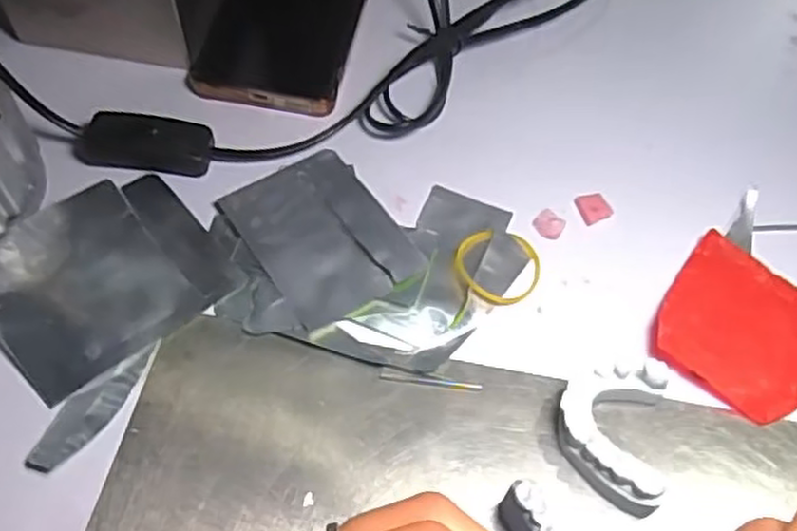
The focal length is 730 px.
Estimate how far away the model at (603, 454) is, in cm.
30.0
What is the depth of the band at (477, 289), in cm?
34.4
